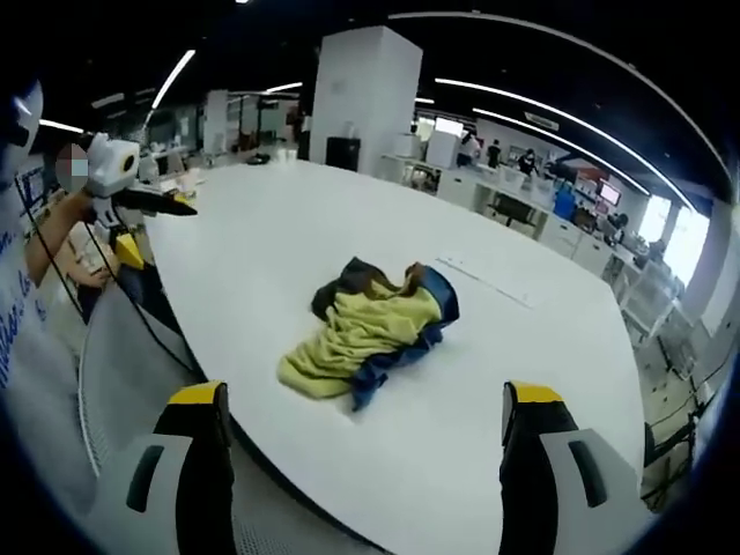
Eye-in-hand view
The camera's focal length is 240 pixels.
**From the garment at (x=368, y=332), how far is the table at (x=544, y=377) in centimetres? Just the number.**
34.2

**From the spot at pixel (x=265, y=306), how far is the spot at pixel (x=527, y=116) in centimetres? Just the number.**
642.0

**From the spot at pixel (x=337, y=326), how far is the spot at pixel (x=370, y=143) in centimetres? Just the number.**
290.0

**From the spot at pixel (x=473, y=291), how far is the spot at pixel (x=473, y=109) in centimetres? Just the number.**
656.7

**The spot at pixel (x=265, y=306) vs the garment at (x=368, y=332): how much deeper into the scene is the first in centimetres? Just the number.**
9.5

